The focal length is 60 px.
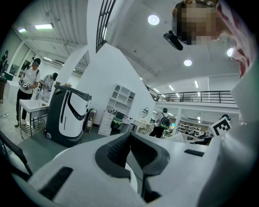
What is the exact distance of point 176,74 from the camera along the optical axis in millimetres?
4762

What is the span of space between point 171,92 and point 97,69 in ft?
25.334

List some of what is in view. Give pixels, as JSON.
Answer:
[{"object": "white machine", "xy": [67, 117]}]

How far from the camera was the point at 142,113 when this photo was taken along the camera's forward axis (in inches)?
122.39

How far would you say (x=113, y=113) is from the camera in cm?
200.6

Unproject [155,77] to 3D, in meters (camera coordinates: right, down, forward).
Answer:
(3.158, -3.083, 6.742)

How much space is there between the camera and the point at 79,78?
11.868 feet

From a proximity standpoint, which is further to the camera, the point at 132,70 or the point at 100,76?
the point at 132,70

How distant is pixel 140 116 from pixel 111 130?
5.106 ft

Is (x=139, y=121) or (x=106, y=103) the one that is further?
(x=139, y=121)

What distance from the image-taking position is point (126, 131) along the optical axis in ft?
7.116

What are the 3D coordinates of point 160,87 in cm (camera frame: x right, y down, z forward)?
(394.2, -190.0, 695.2)

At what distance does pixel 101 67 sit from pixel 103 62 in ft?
0.886

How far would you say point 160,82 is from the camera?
626.6 cm

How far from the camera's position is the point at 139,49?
13.340 feet

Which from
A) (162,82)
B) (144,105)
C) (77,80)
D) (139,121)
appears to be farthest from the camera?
(162,82)

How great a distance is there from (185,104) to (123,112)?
411.9 centimetres

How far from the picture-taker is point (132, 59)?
5355 mm
